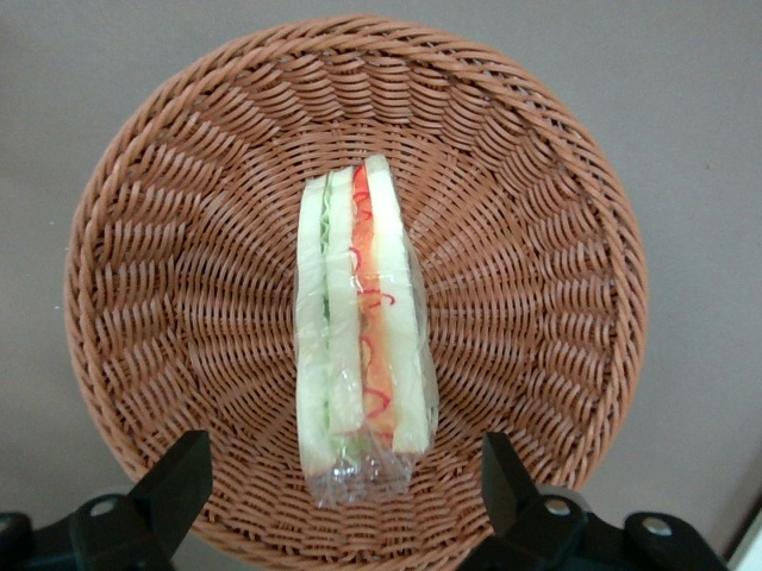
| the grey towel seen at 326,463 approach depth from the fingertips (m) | Can't see any grey towel |
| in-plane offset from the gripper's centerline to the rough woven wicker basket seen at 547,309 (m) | right: 0.107 and up: 0.024 |
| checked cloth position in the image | No checked cloth in this image |
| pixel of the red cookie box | No red cookie box in view |
